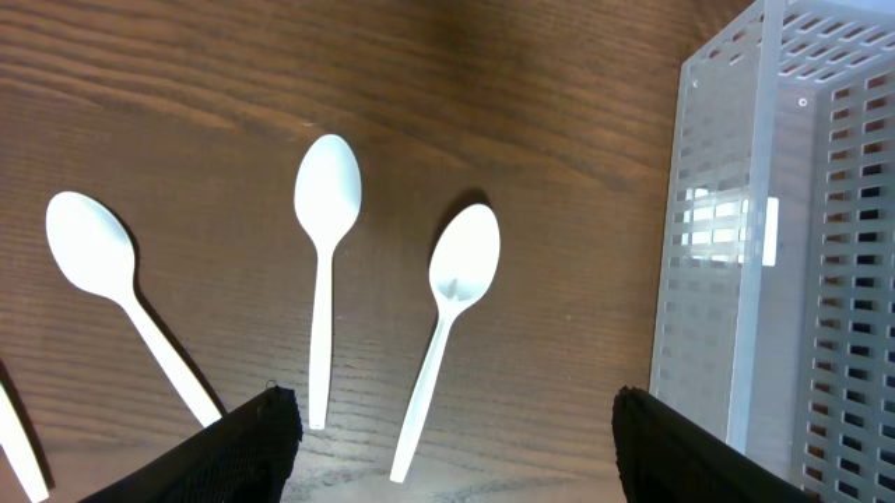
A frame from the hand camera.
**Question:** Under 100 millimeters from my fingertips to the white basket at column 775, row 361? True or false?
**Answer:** false

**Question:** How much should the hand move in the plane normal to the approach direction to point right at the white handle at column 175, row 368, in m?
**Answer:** It's 0.153 meters to the left and 0.096 meters down in the gripper's frame.

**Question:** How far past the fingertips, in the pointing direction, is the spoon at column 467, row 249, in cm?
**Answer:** 16.8 centimeters.

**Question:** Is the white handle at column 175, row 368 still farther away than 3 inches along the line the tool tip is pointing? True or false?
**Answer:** true

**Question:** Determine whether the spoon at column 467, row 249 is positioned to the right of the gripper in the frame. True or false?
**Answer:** true

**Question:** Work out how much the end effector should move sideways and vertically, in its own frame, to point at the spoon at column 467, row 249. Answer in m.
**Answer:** The sideways and vertical offset from the gripper's axis to the spoon at column 467, row 249 is 0.010 meters to the right and 0.042 meters down.

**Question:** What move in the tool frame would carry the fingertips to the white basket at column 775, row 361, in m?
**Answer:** Using the gripper's own axes, the move from the fingertips to the white basket at column 775, row 361 is 0.217 meters to the right, 0.125 meters down and 0.167 meters forward.

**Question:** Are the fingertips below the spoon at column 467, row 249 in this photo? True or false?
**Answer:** True.

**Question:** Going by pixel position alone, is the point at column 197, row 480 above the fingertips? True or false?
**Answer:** False.

